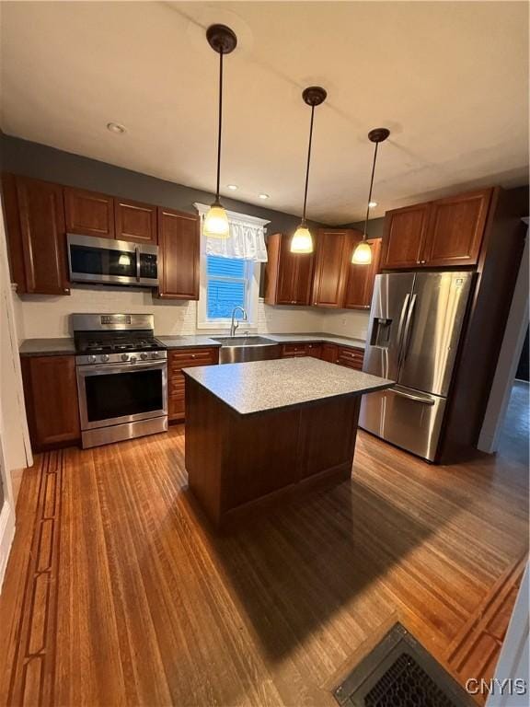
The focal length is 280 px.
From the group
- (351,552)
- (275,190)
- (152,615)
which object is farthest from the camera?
(275,190)

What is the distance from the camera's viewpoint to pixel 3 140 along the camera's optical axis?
7.77 ft

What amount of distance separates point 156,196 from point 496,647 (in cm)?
430

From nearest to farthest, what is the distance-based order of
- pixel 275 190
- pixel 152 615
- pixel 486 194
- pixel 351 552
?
pixel 152 615
pixel 351 552
pixel 486 194
pixel 275 190

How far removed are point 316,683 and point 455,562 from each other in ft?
3.80

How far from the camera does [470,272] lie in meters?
2.47

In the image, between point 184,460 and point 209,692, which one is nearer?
point 209,692

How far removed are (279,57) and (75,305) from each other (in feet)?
8.88

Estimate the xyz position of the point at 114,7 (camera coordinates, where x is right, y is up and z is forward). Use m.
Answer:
(-0.67, 1.54, 1.25)

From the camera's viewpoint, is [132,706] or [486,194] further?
[486,194]

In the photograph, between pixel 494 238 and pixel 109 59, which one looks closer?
pixel 109 59

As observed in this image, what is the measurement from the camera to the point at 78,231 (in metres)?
2.62

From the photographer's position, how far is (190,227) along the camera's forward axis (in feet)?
10.4

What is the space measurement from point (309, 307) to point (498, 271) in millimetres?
2568

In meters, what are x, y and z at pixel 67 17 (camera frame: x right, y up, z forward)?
(-0.92, 1.56, 1.30)

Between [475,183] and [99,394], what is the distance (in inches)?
162

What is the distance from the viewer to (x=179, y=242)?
10.3 ft

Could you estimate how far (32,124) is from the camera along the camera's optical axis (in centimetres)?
220

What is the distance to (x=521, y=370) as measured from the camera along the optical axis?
20.6 feet

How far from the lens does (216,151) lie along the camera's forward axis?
98.5 inches

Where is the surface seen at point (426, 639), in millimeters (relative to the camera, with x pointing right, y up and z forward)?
(763, -1350, 1322)

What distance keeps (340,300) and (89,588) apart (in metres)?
3.92

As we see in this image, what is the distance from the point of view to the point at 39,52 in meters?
1.50
